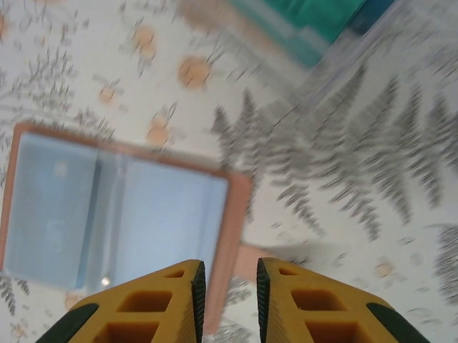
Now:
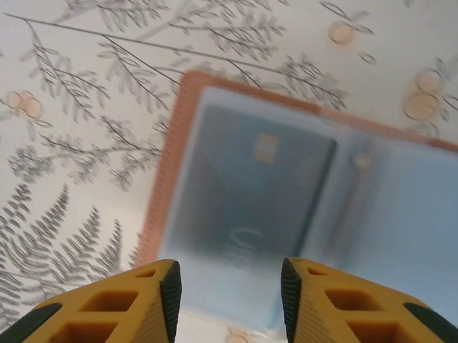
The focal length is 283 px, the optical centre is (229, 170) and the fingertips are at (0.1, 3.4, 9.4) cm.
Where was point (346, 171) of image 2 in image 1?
[111, 181]
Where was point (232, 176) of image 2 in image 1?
[43, 187]
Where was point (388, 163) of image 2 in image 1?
[135, 174]
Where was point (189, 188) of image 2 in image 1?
[19, 196]
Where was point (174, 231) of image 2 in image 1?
[13, 226]
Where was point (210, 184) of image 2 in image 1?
[31, 193]
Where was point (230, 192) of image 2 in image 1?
[43, 198]
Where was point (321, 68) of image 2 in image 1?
[98, 115]
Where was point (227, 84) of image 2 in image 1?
[38, 130]
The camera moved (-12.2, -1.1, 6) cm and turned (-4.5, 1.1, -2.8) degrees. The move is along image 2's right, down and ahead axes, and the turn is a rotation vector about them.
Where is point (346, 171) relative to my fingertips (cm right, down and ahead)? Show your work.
Same point in image 1: (111, 181)
Lens distortion: small
Without the rotation = (111, 181) rotated by (4.5, -1.1, 2.8) degrees = (105, 153)
Parallax in x = 105 - 346 = -241 px
Pixels from centre = 105 - 229 = -124 px
Depth = (focal length * move right - pixels from centre * move ahead) / parallax = (283 * (-12.2) - (-124) * 6) / (-241) = (-3452.6 - (-744)) / (-241) = -2708.6 / (-241) = 11.2 cm
Right of the camera = (x - centre x) * depth / focal length = (346 - 229) * 11.2 / 283 = 4.6 cm
Down from the camera = (y - centre y) * depth / focal length = (171 - 170) * 11.2 / 283 = 0.0 cm
From the fingertips = (right, down, depth) - fingertips = (4.6, 0.0, 11.2) - (0.1, 3.4, 9.4) = (4.5, -3.4, 1.8) cm
Would the fingertips close on that exact spot? no
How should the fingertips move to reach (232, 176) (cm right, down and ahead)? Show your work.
Same point in image 1: (43, 187)
Lens distortion: small
Without the rotation = (43, 187) rotated by (4.5, -1.1, 2.8) degrees = (35, 155)
Parallax in x = 35 - 232 = -197 px
Pixels from centre = 35 - 229 = -194 px
Depth = (focal length * move right - pixels from centre * move ahead) / parallax = (283 * (-12.2) - (-194) * 6) / (-197) = (-3452.6 - (-1164)) / (-197) = -2288.6 / (-197) = 11.6 cm
Right of the camera = (x - centre x) * depth / focal length = (232 - 229) * 11.6 / 283 = 0.1 cm
Down from the camera = (y - centre y) * depth / focal length = (176 - 170) * 11.6 / 283 = 0.2 cm
From the fingertips = (right, down, depth) - fingertips = (0.1, 0.2, 11.6) - (0.1, 3.4, 9.4) = (0.0, -3.2, 2.2) cm
Would the fingertips close on that exact spot? no
